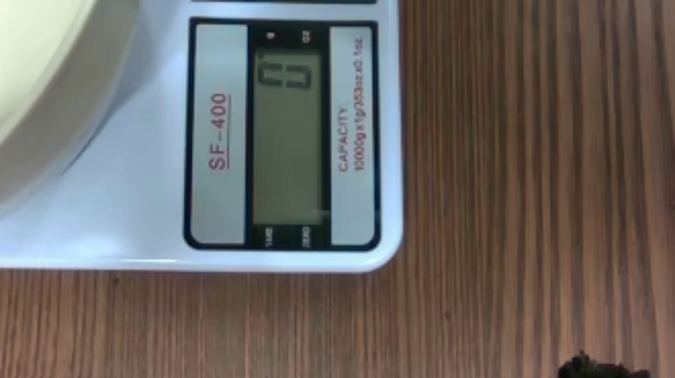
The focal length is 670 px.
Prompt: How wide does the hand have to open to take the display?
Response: 1.9 centimeters

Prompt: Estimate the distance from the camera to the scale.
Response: 19.1 centimeters

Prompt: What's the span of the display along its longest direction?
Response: 5.1 centimeters

